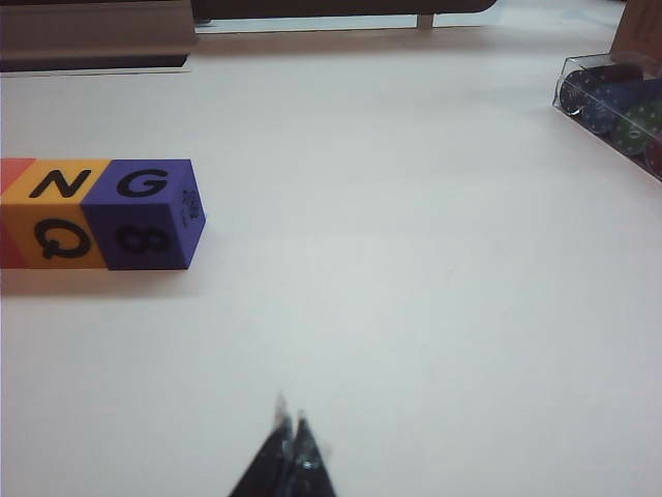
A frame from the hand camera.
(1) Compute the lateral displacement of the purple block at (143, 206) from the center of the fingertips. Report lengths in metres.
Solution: 0.105 metres left
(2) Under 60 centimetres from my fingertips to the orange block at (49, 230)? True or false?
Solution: True
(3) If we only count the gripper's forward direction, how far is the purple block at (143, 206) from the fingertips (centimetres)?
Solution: ~17.5 centimetres
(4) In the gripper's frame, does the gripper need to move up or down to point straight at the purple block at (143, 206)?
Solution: Down
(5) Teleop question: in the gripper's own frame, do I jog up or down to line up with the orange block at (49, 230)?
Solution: Down
